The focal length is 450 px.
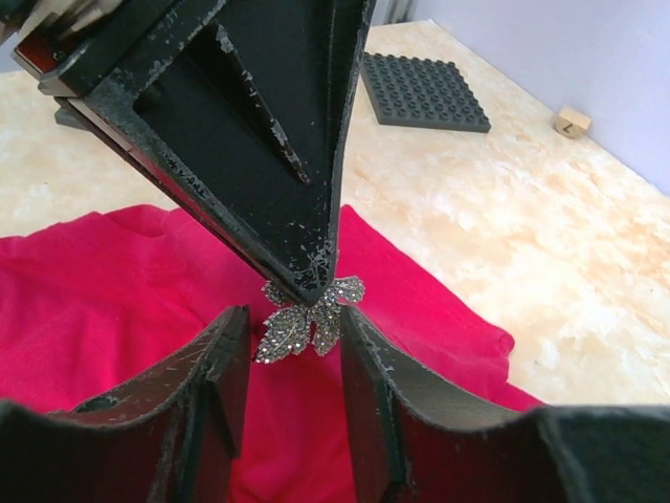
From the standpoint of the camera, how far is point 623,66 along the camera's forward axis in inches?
19.91

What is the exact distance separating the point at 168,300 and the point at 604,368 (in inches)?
12.23

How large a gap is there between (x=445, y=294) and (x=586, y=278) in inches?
5.91

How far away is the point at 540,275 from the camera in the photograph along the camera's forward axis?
388 millimetres

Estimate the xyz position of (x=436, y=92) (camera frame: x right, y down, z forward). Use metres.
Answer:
(0.114, -0.181, 0.525)

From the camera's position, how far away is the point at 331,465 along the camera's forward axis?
9.29 inches

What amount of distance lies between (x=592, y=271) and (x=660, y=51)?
0.25 meters

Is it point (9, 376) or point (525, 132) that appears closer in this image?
point (9, 376)

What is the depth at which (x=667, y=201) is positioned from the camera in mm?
503

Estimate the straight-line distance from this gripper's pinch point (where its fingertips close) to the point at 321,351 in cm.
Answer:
1.5

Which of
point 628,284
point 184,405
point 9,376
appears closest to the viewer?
point 184,405

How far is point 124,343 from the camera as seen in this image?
9.53 inches

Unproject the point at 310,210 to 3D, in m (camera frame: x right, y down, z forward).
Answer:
(-0.006, -0.010, 0.115)

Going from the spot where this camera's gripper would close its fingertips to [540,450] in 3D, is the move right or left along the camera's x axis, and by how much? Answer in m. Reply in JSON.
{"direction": "right", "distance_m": 0.029}

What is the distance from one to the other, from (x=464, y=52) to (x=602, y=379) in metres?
0.47

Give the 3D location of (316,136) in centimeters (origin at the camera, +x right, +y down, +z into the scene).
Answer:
(-0.5, -2.7, 10.8)

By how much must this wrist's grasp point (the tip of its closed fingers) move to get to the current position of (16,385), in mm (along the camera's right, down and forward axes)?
(-139, 43, 57)

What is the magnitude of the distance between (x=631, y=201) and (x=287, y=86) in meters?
0.50

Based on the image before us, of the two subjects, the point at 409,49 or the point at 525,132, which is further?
the point at 409,49

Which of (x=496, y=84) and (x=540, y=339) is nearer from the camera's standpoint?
(x=540, y=339)

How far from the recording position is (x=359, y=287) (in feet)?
0.49

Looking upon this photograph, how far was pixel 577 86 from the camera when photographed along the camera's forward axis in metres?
0.55

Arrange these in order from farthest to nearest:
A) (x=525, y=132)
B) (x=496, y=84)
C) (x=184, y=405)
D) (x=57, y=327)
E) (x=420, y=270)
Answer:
1. (x=496, y=84)
2. (x=525, y=132)
3. (x=420, y=270)
4. (x=57, y=327)
5. (x=184, y=405)

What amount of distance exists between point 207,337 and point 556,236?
0.39m

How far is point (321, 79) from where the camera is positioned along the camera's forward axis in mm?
104

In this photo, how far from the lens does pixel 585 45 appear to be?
20.80 inches

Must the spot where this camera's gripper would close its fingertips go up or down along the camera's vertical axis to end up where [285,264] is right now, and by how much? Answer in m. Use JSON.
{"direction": "up", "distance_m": 0.018}
